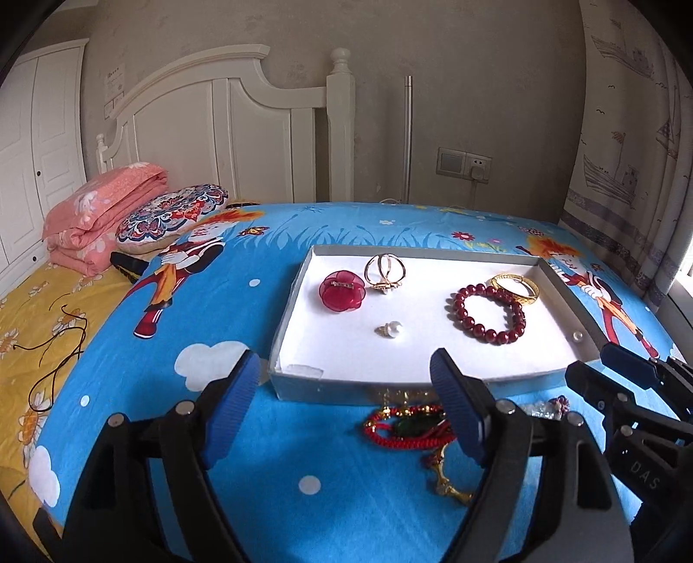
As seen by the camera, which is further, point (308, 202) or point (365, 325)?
point (308, 202)

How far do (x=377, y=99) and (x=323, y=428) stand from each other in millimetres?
848

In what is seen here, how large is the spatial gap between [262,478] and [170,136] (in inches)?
48.51

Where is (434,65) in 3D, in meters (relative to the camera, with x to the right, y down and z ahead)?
(0.267, -0.659, 0.566)

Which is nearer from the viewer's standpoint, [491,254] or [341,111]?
[491,254]

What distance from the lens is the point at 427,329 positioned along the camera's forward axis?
22.5 centimetres

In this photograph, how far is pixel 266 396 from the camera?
0.173 meters

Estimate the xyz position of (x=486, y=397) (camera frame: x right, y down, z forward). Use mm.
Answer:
(46, 37, 74)

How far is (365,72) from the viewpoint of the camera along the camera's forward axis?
0.629 meters

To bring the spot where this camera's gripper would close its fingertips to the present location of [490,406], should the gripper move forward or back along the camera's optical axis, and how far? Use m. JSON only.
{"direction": "back", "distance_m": 0.061}

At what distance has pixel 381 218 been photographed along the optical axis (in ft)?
1.457

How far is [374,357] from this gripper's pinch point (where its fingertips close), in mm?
77

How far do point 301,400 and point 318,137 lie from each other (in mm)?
802

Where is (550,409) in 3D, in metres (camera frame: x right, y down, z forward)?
(0.149, 0.091, 0.136)

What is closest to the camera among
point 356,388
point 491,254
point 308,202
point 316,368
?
point 356,388

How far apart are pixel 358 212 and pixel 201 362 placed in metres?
0.358

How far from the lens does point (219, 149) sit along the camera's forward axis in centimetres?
82.4

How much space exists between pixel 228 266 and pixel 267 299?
9.3 centimetres

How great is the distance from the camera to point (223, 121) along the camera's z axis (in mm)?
760

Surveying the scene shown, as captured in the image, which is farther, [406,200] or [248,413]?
[406,200]

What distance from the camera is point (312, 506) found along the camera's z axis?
110 millimetres

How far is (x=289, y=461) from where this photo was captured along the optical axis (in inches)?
5.28

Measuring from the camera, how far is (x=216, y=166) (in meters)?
0.863

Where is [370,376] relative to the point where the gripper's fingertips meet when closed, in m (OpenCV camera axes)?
(0.018, 0.032, 0.056)

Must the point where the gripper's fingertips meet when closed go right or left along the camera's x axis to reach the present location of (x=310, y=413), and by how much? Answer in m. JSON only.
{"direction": "left", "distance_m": 0.023}

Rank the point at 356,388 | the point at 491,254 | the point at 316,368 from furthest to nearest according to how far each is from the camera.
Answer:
the point at 491,254
the point at 316,368
the point at 356,388

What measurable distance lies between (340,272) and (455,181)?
69.0cm
